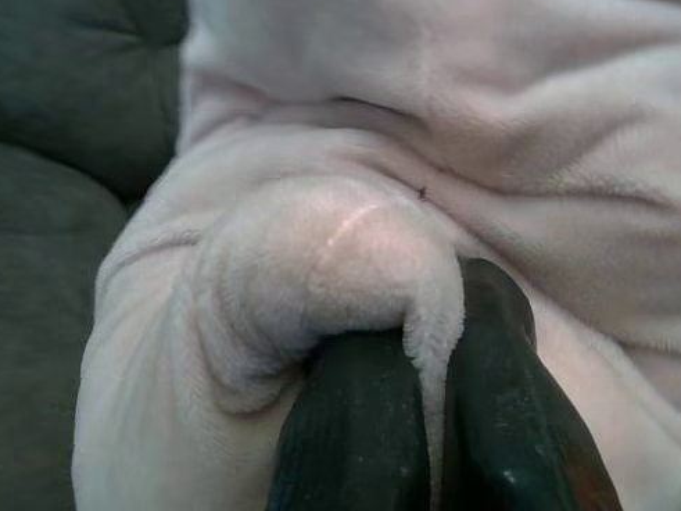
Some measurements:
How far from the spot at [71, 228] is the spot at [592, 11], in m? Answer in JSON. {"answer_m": 0.487}
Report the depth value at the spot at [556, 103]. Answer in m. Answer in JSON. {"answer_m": 0.086}
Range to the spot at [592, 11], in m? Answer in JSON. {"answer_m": 0.086}
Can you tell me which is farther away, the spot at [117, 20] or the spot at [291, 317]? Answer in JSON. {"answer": "spot at [117, 20]"}
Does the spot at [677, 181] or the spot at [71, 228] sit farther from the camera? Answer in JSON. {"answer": "spot at [71, 228]"}
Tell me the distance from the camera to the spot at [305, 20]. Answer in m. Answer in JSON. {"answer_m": 0.096}
